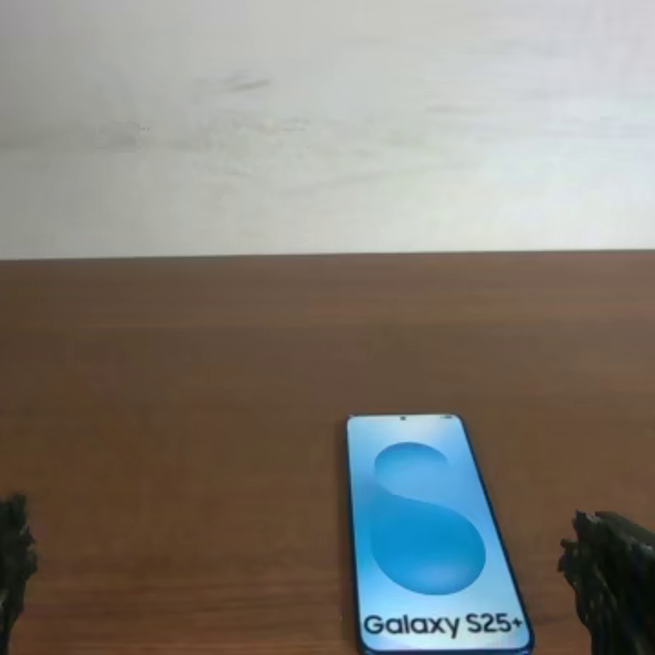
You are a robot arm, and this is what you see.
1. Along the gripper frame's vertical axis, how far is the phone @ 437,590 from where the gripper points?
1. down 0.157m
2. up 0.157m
1
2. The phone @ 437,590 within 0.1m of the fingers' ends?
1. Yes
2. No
2
